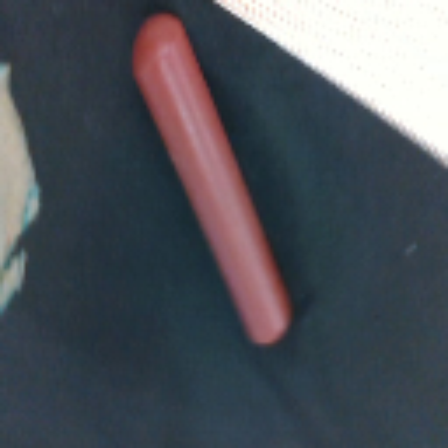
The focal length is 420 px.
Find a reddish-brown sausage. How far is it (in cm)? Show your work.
Location: (211, 176)
Edges: (187, 189), (239, 169)
Size in the image = √((239 − 187)² + (189 − 169)²) = 56 px
True size ≈ 1.9 cm
Depth = focal length × true size ÷ size in the image = 420 × 1.9 ÷ 56 = 14.2 cm
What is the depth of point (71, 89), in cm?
14.6
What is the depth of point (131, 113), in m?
0.149
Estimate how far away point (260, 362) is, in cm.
18.3
